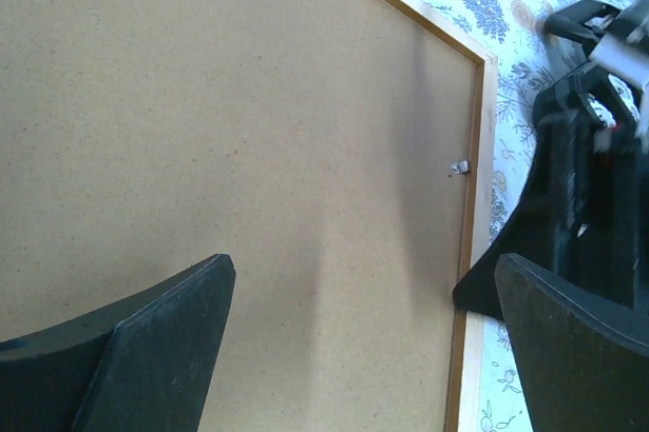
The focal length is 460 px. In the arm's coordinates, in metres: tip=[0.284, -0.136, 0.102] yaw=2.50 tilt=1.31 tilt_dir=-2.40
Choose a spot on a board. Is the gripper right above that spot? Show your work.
Board: pixel (195, 102)
Spot straight below the gripper: (263, 298)
Error right in the picture: about -0.046 m
Error up in the picture: about 0.094 m
Picture right, in the arm's axes = (cos(yaw), sin(yaw)) = (cos(2.50), sin(2.50)) = (-0.801, 0.598)
Picture up, in the arm's axes = (-sin(yaw), cos(yaw)) = (-0.598, -0.801)
Move = error right * picture right + error up * picture up = -0.046 * (-0.801, 0.598) + 0.094 * (-0.598, -0.801) = (-0.019, -0.103) m
New position = tip + move = (0.284, -0.136) + (-0.019, -0.103) = (0.265, -0.239) m
Distance to move = sqrt((-0.019)^2 + (-0.103)^2) = 0.105 m
Lined up (within 0.02 m)? 0.105 >= 0.02, so no
